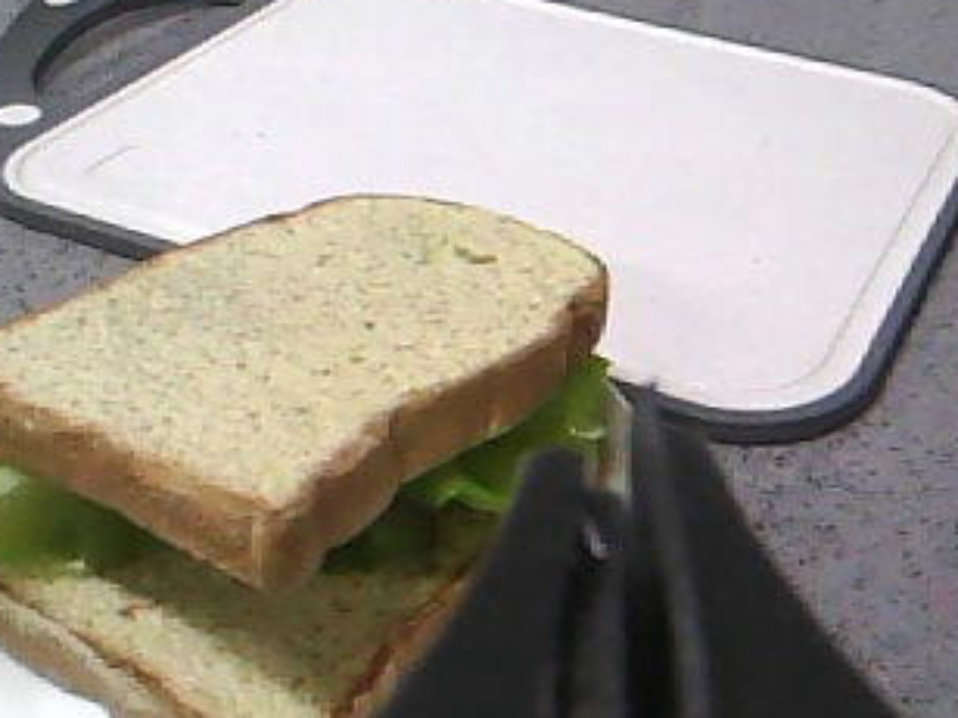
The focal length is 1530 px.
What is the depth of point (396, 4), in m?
0.670
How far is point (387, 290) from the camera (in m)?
0.373
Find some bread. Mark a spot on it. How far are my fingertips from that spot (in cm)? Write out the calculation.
Where the fingertips would meet: pixel (629, 561), depth ≈ 11.7 cm
Bread: pixel (244, 393), depth ≈ 32.9 cm
Forward = object depth - fingertip depth = 32.9 - 11.7 = 21.2 cm
Right of the fingertips ≈ -7.7 cm
Down from the fingertips ≈ 2.2 cm
Total distance = √(forward² + right² + down²) = √(21.2² + (-7.7)² + 2.2²) = 22.7 cm
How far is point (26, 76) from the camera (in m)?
0.583
